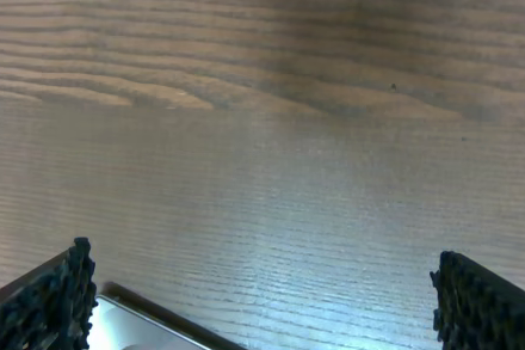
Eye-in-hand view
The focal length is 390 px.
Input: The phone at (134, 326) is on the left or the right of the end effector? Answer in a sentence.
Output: With respect to the fingers, the phone at (134, 326) is located on the left.
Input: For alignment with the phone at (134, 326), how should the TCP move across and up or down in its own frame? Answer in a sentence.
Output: To center the phone at (134, 326) on the tool axis, the gripper moves 9.4cm left and 15.8cm down.
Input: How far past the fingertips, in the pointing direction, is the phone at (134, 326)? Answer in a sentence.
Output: Counting only the direction the gripper points, the phone at (134, 326) is ahead of the jaw tips by 10.7cm.
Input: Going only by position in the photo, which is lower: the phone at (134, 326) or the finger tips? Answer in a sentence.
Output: In the photo, the phone at (134, 326) appears lower than the finger tips.
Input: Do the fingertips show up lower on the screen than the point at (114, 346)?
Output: No.
